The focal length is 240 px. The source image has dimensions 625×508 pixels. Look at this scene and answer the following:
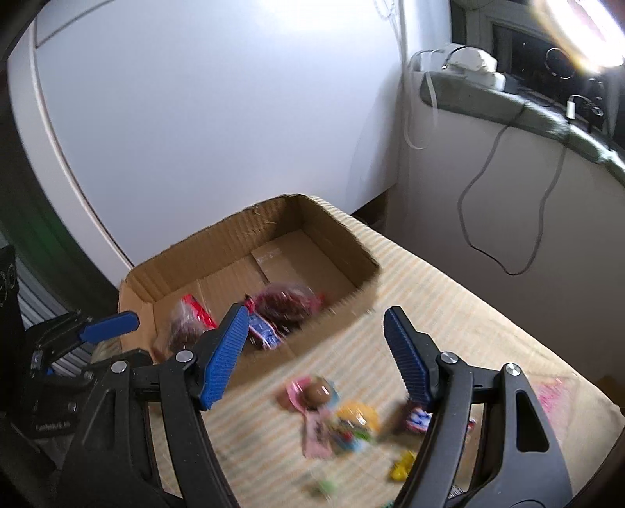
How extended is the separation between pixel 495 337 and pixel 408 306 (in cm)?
11.1

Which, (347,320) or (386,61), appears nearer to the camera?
(347,320)

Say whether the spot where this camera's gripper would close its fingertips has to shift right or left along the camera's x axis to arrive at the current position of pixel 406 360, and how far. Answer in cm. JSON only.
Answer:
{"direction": "right", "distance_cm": 3.3}

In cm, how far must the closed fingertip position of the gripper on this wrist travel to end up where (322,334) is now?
8.4

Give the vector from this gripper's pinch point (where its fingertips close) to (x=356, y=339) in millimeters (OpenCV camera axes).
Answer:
(41, 55, 94)

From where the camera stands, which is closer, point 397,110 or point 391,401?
point 391,401

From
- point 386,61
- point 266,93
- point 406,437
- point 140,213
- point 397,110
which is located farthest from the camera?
point 397,110

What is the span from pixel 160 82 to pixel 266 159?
196 millimetres

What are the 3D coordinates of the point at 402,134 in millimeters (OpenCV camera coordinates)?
(214, -273, 511)

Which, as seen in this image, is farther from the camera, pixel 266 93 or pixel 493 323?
pixel 266 93

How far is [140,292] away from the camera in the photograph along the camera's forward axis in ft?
0.805

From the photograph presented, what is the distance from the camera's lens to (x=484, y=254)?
1.539 ft

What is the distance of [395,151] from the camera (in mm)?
547

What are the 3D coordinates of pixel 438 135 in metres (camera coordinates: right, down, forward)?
(0.269, -0.241, 0.430)

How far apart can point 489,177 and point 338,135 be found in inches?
12.61

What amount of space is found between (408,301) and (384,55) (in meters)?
0.461

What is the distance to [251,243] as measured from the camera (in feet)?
1.014

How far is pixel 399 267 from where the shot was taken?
10.96 inches

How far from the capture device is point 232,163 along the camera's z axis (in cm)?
30.6

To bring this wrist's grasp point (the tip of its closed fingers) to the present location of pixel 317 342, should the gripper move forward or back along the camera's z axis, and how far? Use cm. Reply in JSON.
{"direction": "forward", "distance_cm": 8.3}

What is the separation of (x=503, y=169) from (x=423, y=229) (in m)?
0.290

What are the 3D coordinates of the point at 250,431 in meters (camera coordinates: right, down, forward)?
(-0.057, 0.166, 0.164)

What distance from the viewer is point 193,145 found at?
0.830 ft

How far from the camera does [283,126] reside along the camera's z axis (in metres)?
0.327

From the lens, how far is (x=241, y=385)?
0.193m

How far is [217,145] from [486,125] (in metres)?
0.476

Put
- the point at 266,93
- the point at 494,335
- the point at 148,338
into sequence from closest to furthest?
1. the point at 494,335
2. the point at 148,338
3. the point at 266,93
